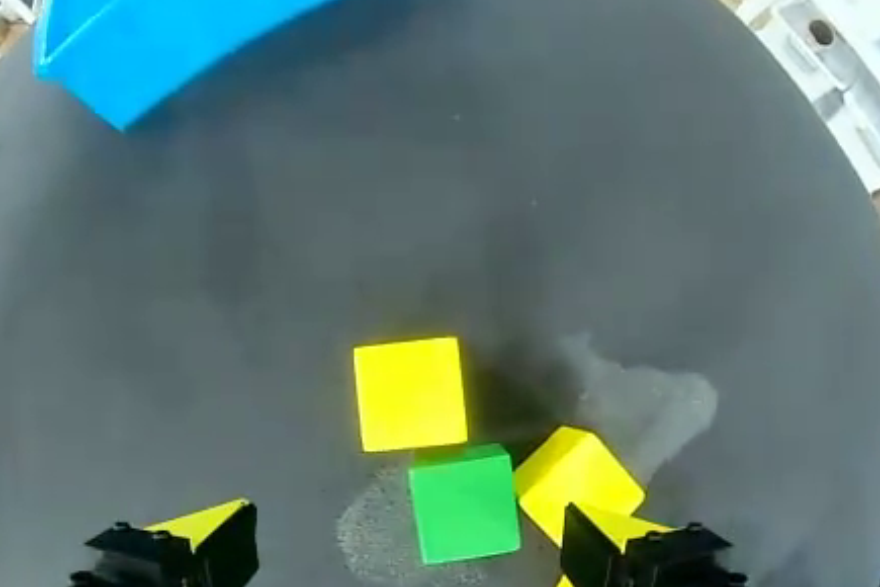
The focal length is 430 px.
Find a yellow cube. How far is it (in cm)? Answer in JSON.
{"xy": [407, 381], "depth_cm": 11.7}
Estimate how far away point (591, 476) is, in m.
0.110
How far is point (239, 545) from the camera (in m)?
0.093
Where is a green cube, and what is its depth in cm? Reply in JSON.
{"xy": [462, 492], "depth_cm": 11.3}
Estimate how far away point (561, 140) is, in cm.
14.7
